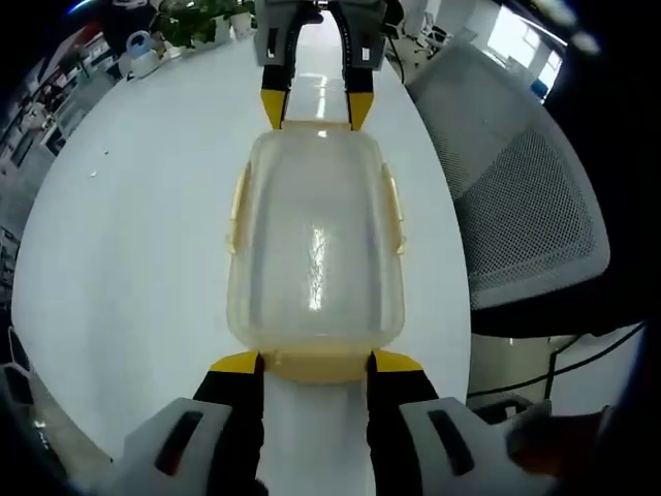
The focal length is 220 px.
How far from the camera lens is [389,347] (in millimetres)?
164

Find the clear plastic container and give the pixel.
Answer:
(314, 248)

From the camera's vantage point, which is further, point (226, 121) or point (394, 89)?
point (394, 89)

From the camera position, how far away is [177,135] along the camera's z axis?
0.241 m

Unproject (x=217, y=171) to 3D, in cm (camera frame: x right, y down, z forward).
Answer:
(-12.3, -8.9, 21.6)

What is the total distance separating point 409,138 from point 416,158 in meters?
0.040

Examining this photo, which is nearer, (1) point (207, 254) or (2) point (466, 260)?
(1) point (207, 254)

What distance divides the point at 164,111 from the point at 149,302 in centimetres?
36.5

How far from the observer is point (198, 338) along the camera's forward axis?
155 millimetres

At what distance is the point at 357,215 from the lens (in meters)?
0.157

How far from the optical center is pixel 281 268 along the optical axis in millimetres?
140

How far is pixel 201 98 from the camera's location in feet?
0.918

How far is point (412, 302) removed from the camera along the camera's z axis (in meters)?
0.179

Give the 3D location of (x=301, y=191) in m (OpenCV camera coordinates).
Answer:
(-0.019, -0.044, 0.163)

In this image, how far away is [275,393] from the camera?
14.5cm

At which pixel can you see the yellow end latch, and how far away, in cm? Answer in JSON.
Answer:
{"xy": [314, 368], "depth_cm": 10.9}

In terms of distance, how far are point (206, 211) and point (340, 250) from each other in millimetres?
147

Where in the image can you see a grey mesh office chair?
[527,206]

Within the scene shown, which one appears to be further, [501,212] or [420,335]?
[501,212]

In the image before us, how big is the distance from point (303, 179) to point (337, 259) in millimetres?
71

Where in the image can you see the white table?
(114, 269)
